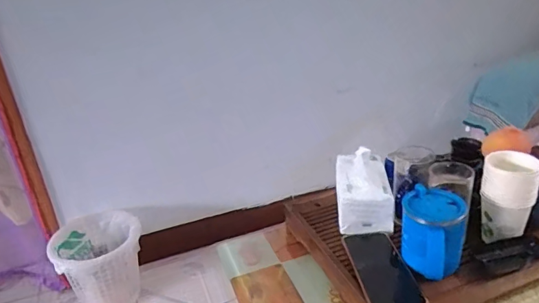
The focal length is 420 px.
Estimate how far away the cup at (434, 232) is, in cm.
60.0
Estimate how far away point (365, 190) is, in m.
0.668
